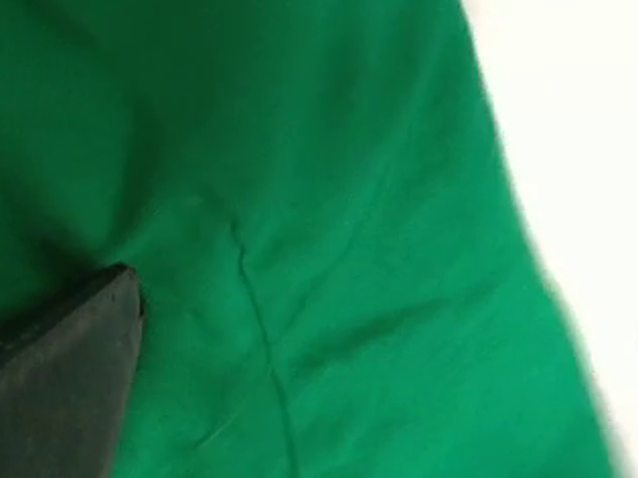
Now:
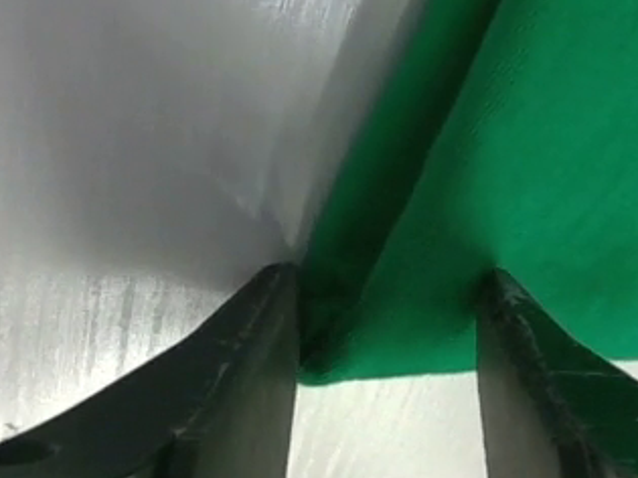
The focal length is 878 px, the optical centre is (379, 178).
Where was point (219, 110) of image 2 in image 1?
out of view
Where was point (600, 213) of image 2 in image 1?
out of view
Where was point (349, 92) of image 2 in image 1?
out of view
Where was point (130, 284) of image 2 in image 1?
out of view
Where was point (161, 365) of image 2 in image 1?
on the gripper
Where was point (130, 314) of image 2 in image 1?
out of view
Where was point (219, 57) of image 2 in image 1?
out of view
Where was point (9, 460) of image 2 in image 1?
on the gripper
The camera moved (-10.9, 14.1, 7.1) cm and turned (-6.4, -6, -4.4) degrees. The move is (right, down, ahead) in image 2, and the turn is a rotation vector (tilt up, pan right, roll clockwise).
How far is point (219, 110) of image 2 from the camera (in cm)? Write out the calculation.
In image 1: out of view, so can't triangulate
Estimated depth ≈ 12.1 cm
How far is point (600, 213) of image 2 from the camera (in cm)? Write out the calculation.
In image 1: out of view, so can't triangulate
Estimated depth ≈ 16.4 cm
